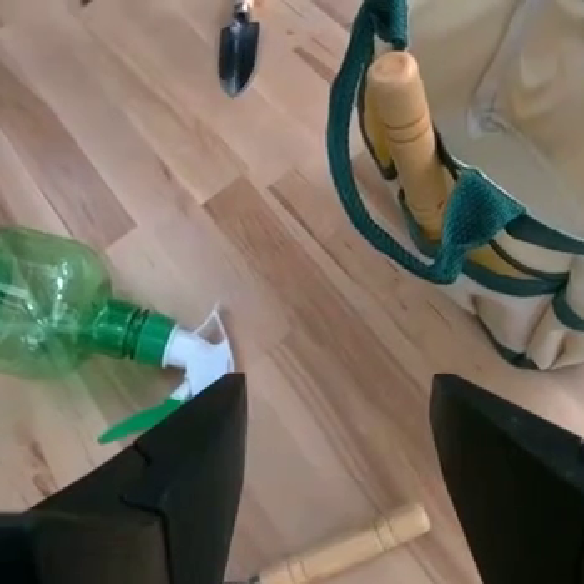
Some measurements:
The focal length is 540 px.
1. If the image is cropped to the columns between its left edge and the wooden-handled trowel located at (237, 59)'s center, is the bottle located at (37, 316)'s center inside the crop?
yes
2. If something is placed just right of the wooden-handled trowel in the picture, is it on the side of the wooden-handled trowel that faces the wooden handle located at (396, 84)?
yes
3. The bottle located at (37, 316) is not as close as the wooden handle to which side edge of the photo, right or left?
right
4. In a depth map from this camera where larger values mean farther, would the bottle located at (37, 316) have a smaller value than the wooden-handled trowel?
yes
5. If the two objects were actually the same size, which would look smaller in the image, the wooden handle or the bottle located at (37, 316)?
the bottle
